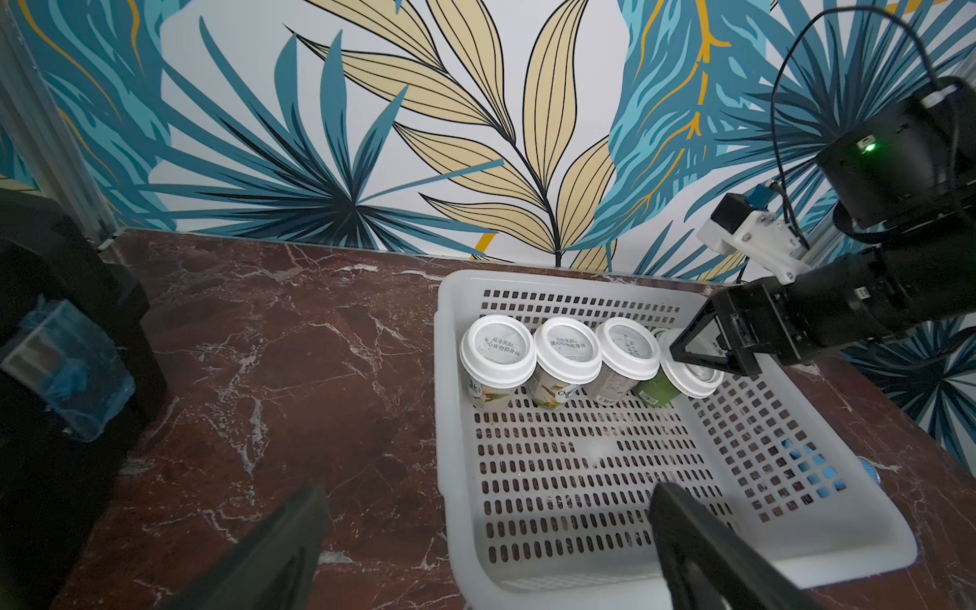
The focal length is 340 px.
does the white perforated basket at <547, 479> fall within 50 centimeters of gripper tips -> Yes.
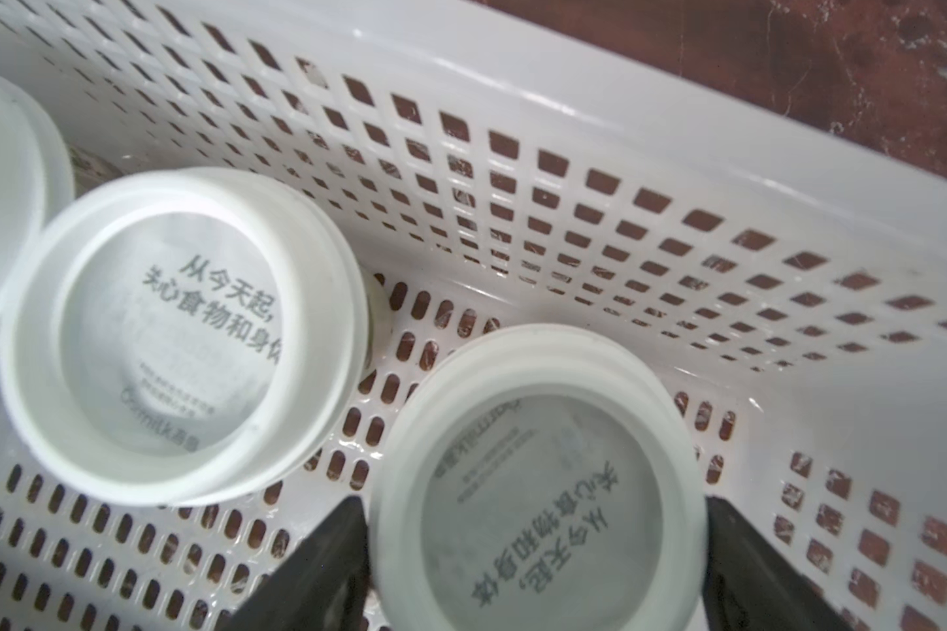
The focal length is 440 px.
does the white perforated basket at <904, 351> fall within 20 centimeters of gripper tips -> Yes.
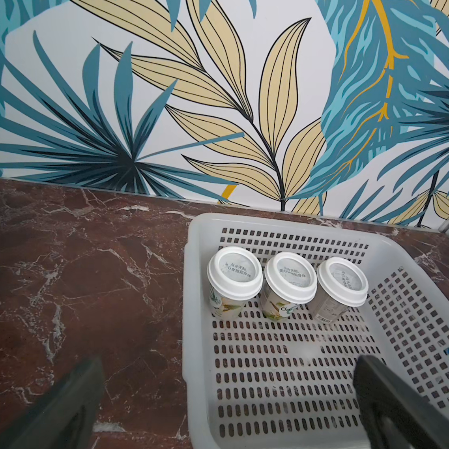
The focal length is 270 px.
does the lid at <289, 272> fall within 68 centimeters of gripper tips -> Yes.
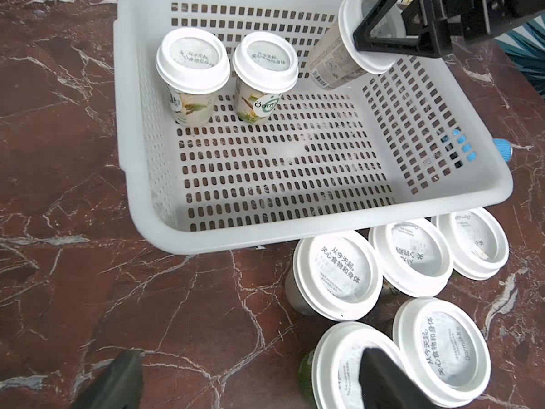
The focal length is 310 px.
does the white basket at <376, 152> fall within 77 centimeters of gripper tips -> Yes.
